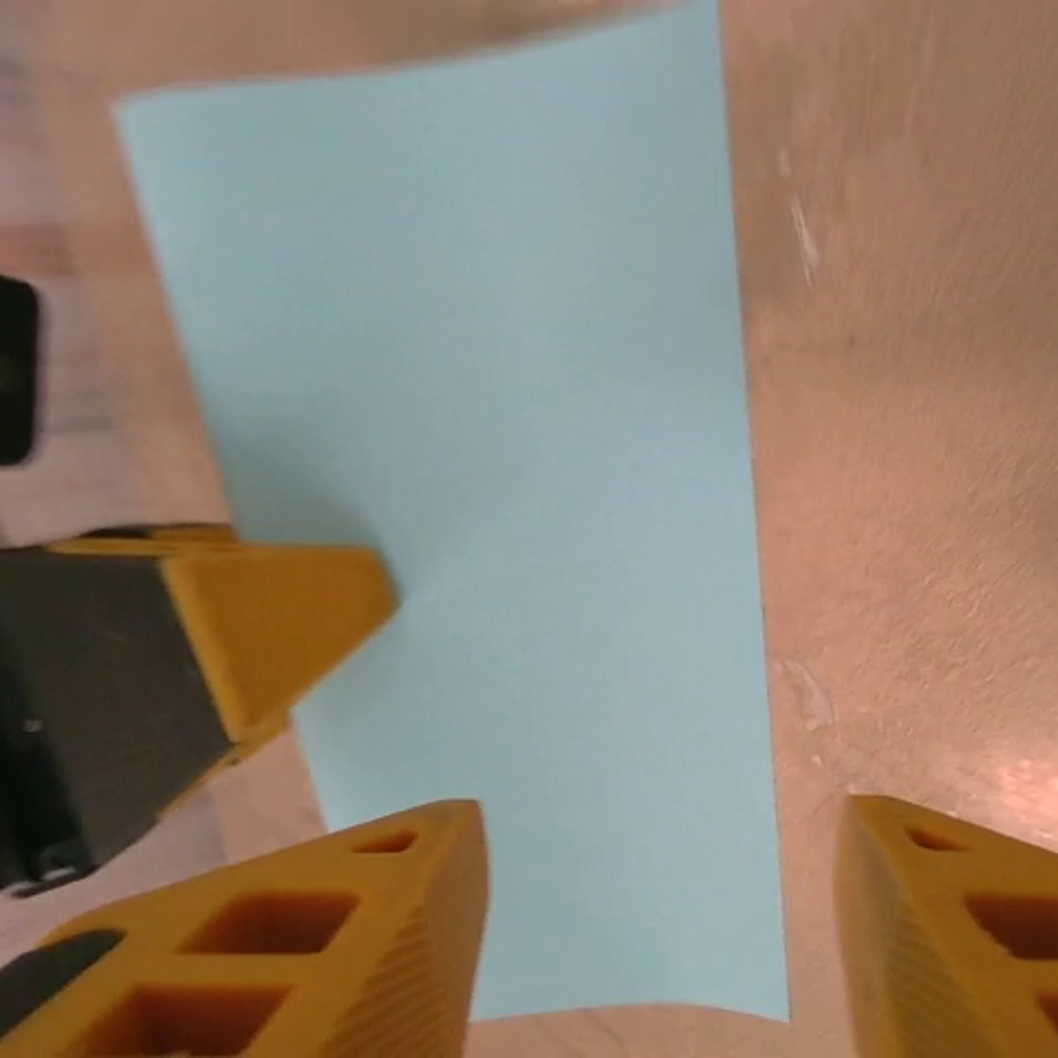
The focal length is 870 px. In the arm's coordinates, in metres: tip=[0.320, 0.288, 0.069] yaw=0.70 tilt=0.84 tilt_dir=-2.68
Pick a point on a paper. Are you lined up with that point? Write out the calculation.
Paper: at (450, 276)
Going straight down, the gripper lands at: (953, 670)
Error right in the image ~ -0.099 m
Error up in the image ~ 0.057 m
Image right, in the arm's axes = (cos(yaw), sin(yaw)) = (cos(0.70), sin(0.70)) = (0.765, 0.644)
Image up, in the arm's axes = (-sin(yaw), cos(yaw)) = (-0.644, 0.765)
Move = error right * image right + error up * image up = -0.099 * (0.765, 0.644) + 0.057 * (-0.644, 0.765) = (-0.112, -0.020) m
New position = tip + move = (0.320, 0.288) + (-0.112, -0.020) = (0.208, 0.268) m
Length of the move = sqrt((-0.112)**2 + (-0.020)**2) = 0.114 m
Lined up (within 0.02 m)? 0.114 >= 0.02, so no
